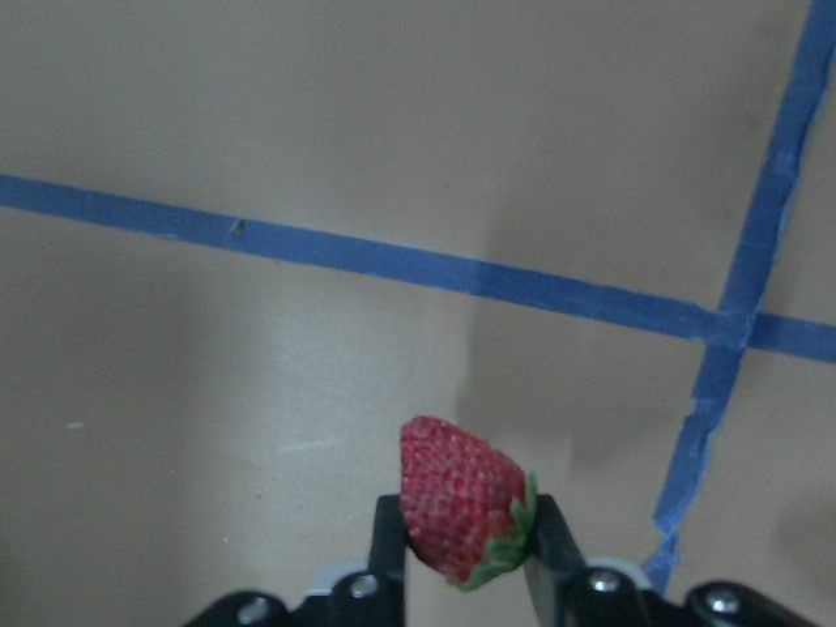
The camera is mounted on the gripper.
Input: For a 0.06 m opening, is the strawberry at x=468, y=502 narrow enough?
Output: Yes
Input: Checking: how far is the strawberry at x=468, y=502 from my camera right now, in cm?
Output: Approximately 12.8 cm
